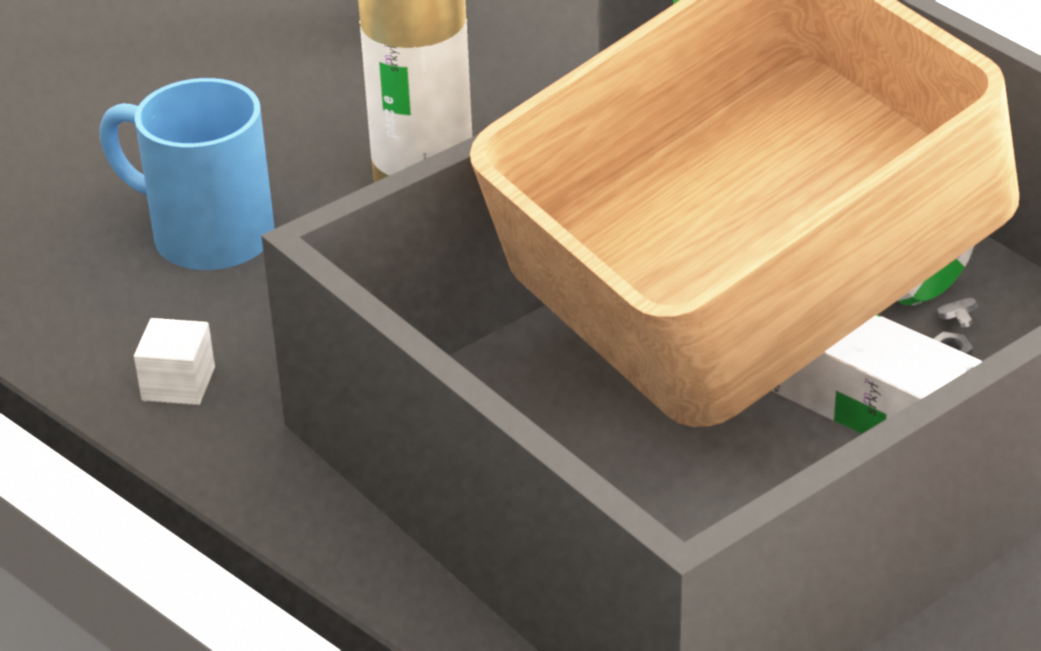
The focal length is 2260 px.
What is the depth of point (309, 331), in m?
1.080
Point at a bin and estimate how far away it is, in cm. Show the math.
Position in the image: (738, 172)
Endpoints: (553, 312), (946, 32)
Size in the image = √((946 - 553)² + (312 - 32)²) = 483 px
Physical size ≈ 22.9 cm
Depth = focal length × physical size / size in the image = 2260 × 22.9 / 483 = 107.2 cm
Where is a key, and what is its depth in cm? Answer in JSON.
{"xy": [959, 311], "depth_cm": 118.2}
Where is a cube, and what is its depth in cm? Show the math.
Position in the image: (174, 361)
Endpoints: (171, 402), (177, 320)
Size in the image = √((177 - 171)² + (402 - 320)²) = 82 px
Physical size ≈ 4.2 cm
Depth = focal length × physical size / size in the image = 2260 × 4.2 / 82 = 115.8 cm
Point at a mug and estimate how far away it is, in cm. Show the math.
Position in the image: (198, 181)
Endpoints: (175, 83), (197, 268)
Size in the image = √((197 - 175)² + (268 - 83)²) = 186 px
Physical size ≈ 10.4 cm
Depth = focal length × physical size / size in the image = 2260 × 10.4 / 186 = 126.4 cm
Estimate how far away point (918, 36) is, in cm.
107.4
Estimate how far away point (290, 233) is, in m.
1.079
